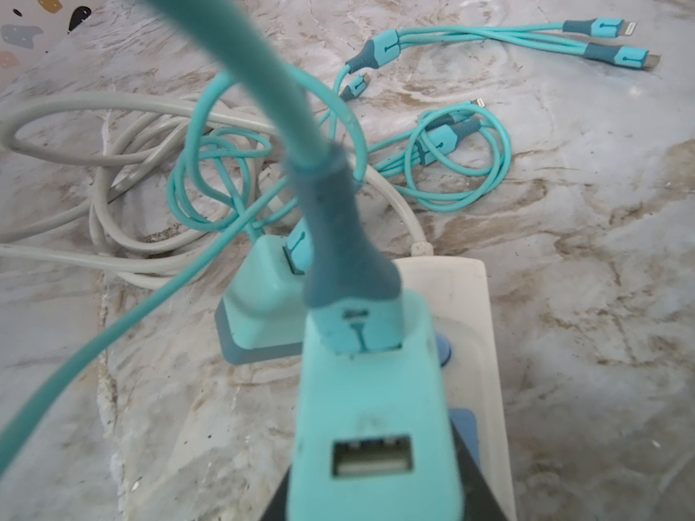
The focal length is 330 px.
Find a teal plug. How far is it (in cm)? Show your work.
Location: (372, 434)
Opposite edges: (297, 413), (448, 413)
Span in pixels = 448 − 297 = 151 px
Physical span ≈ 2.4 cm
Depth = focal length × physical span ÷ span in pixels = 330 × 2.4 ÷ 151 = 5.2 cm
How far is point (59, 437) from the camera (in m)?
0.157
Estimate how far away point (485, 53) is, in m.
0.226
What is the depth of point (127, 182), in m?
0.228
